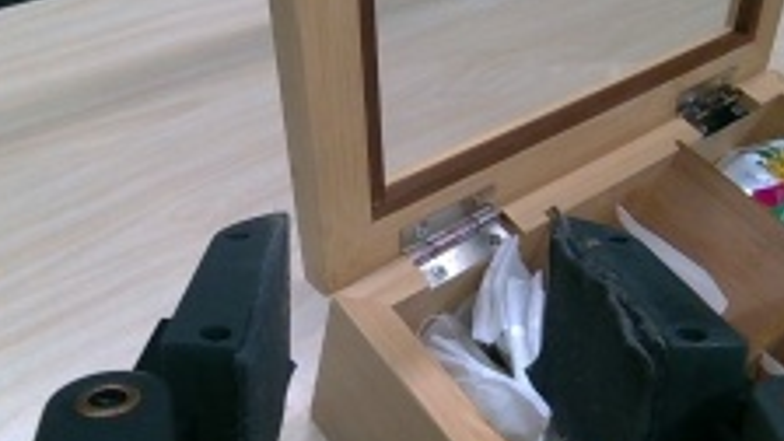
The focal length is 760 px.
the hinge near 453,239 width, estimated	19 millimetres.
Euclidean the box near 411,176–the lid near 502,12	55 millimetres.
